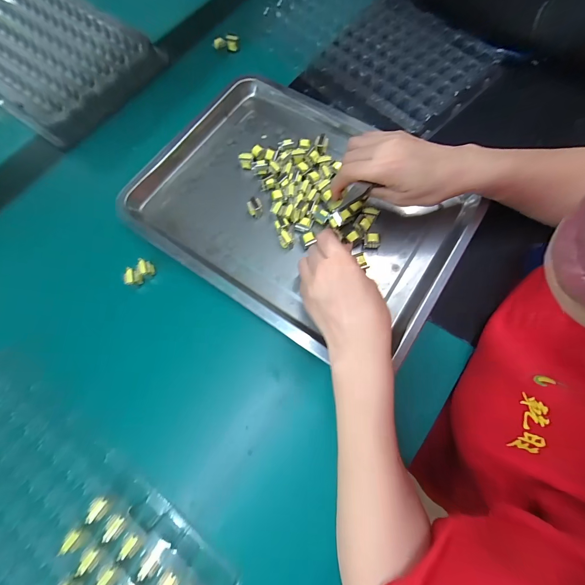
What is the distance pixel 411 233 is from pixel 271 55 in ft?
1.182

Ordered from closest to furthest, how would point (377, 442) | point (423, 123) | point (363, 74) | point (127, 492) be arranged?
point (377, 442), point (127, 492), point (423, 123), point (363, 74)

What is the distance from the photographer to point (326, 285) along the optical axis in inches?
9.71

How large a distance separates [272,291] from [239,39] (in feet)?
1.368

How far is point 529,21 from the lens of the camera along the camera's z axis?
38.4 cm

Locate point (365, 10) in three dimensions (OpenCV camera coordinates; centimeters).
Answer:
(11.5, -44.4, 42.4)

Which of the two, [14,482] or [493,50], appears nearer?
[14,482]

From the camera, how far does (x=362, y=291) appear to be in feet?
0.779

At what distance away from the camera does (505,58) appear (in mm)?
380

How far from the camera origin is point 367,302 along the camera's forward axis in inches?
9.23

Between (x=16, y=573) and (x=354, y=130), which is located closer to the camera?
(x=16, y=573)

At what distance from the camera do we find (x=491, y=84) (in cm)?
39.6

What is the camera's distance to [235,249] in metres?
0.343

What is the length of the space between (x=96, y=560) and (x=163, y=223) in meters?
0.345

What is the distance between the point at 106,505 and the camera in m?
0.250

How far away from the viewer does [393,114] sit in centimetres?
36.2

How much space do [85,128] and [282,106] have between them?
0.288 metres

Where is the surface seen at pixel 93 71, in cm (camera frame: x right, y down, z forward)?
(-29.6, -33.0, 40.1)

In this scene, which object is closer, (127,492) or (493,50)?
(127,492)

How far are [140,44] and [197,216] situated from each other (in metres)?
0.307

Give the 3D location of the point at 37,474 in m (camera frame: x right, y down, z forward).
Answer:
(-0.255, 0.182, 0.268)

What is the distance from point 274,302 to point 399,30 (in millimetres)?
458

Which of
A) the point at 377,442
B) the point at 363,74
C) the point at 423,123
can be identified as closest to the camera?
the point at 377,442
